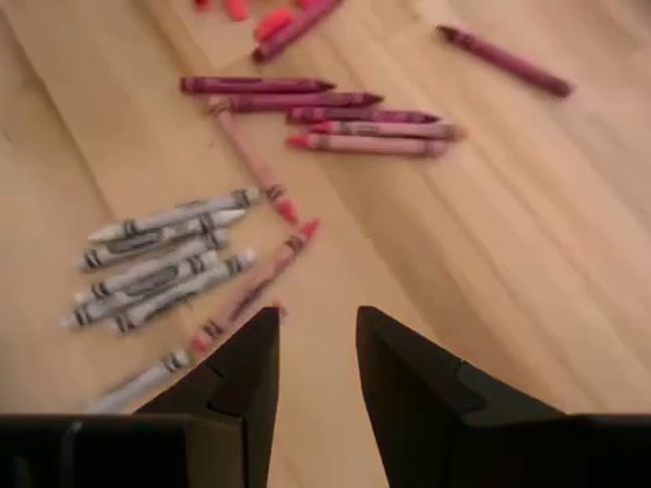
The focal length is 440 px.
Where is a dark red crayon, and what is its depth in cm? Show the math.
Location: (209, 86)
Edges: (180, 84), (334, 87)
Span in the image = sqrt((334 - 180)^2 + (87 - 84)^2) = 154 px
Real span: about 9.1 cm
Distance from the camera = focal length * real span / span in the image = 440 * 9.1 / 154 = 26.0 cm
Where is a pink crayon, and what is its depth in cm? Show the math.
Location: (308, 141)
Edges: (288, 141), (446, 149)
Span in the image = sqrt((446 - 288)^2 + (149 - 141)^2) = 158 px
Real span: about 9.1 cm
Distance from the camera = focal length * real span / span in the image = 440 * 9.1 / 158 = 25.3 cm
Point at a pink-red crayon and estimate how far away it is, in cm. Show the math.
Location: (480, 48)
Edges: (439, 27), (570, 93)
Span in the image = sqrt((570 - 439)^2 + (93 - 27)^2) = 147 px
Real span: about 9.0 cm
Distance from the camera = focal length * real span / span in the image = 440 * 9.0 / 147 = 26.9 cm
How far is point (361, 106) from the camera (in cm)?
26.3
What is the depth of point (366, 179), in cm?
25.1
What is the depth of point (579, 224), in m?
0.25
